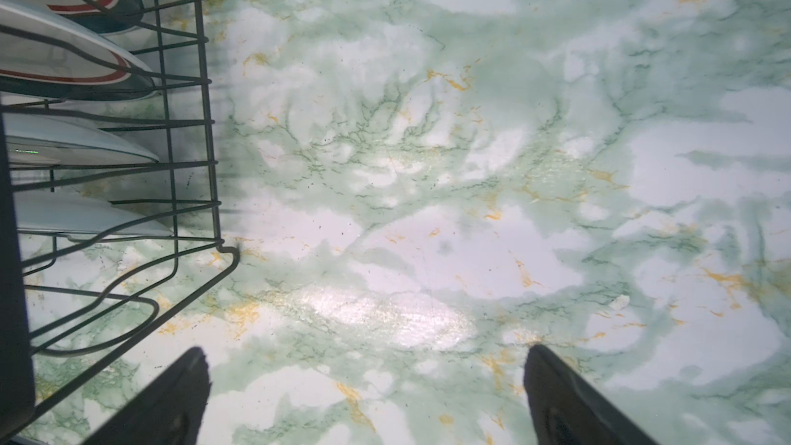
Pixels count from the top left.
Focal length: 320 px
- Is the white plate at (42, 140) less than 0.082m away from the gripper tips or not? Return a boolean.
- False
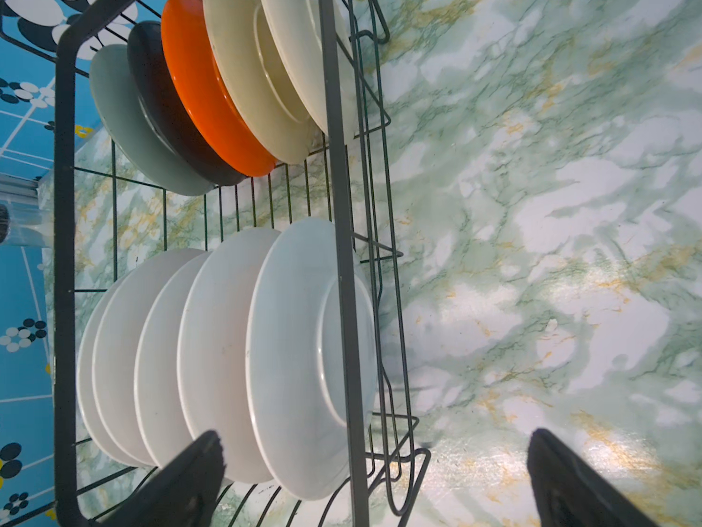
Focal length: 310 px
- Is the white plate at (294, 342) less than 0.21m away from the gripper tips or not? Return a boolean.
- True
